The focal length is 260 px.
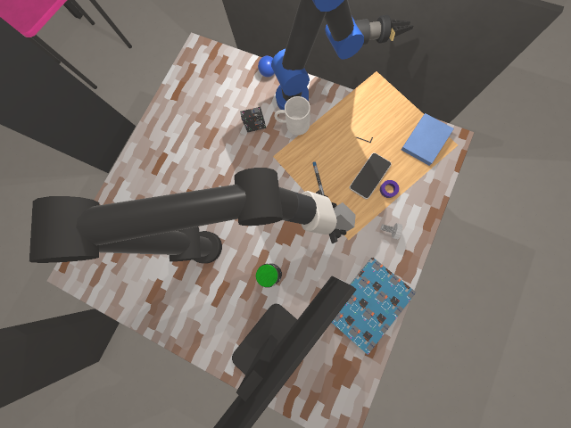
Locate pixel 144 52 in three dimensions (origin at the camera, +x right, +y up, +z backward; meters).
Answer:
(-0.988, 1.138, -1.858)

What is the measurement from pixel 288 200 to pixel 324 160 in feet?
1.518

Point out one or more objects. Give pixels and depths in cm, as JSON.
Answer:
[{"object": "book", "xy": [373, 305], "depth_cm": 78.2}, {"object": "ball", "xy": [266, 66], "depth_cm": 91.1}, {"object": "mug", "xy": [296, 111], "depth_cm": 91.3}, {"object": "box", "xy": [427, 139], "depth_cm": 85.7}]

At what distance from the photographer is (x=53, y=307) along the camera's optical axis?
61.94 inches

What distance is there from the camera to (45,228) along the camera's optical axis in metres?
0.355

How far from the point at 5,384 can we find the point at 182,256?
1.006 meters

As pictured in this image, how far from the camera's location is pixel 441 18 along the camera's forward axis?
2.702ft

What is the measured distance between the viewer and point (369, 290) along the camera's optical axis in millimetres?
791

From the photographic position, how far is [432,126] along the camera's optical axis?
864 mm

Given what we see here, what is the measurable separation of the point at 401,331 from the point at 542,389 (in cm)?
70.4

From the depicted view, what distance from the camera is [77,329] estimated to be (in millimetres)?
1222

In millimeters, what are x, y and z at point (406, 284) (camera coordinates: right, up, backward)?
(359, -211, -786)

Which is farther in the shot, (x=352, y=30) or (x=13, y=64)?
(x=13, y=64)

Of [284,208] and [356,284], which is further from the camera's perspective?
[356,284]

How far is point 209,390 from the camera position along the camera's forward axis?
1423mm

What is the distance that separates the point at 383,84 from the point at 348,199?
0.435 m

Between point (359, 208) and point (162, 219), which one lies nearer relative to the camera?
point (162, 219)

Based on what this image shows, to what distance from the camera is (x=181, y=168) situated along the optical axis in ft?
3.053
